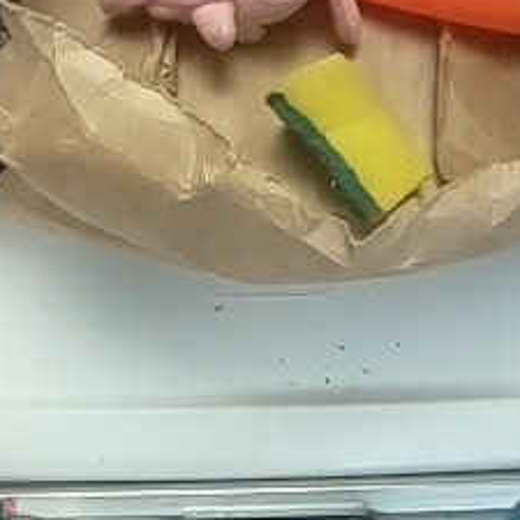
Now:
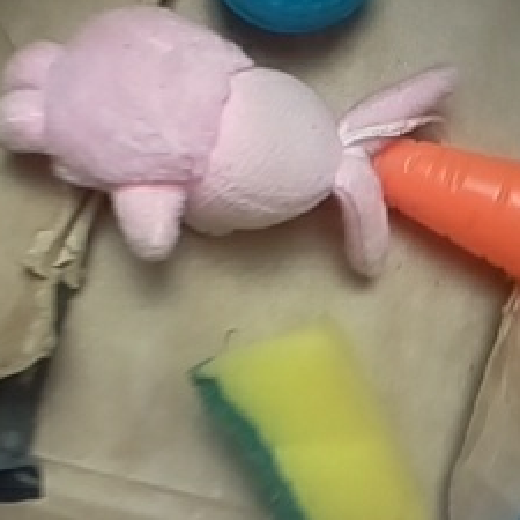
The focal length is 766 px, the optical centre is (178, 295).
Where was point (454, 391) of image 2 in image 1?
[423, 104]
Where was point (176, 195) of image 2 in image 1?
[230, 5]
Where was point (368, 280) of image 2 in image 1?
[352, 48]
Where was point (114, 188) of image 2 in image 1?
[192, 9]
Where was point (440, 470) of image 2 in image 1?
[427, 154]
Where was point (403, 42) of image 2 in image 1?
out of view
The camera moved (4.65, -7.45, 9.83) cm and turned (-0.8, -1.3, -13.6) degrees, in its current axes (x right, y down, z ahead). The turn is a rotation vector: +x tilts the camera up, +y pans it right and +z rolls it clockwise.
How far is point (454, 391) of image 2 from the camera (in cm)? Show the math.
In image 1: (423, 104)
Lens distortion: small
Without the rotation = (423, 104) rotated by (0.8, 1.3, 13.6) degrees = (483, 157)
Shift in y = 157 - 391 = -234 px
Pixels from centre = 157 - 295 = -138 px
Depth = (focal length * move down - pixels from centre * move ahead) / shift = (766 * (-7.45) - (-138) * 9.83) / (-234) = (-5706.7 - (-1356.54)) / (-234) = -4350.16 / (-234) = 18.6 cm
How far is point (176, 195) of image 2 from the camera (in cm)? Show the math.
In image 1: (230, 5)
Lens distortion: small
Without the rotation = (230, 5) rotated by (0.8, 1.3, 13.6) degrees = (316, 15)
Shift in y = 15 - 195 = -180 px
Pixels from centre = 15 - 295 = -280 px
Depth = (focal length * move down - pixels from centre * move ahead) / shift = (766 * (-7.45) - (-280) * 9.83) / (-180) = (-5706.7 - (-2752.4)) / (-180) = -2954.3 / (-180) = 16.4 cm
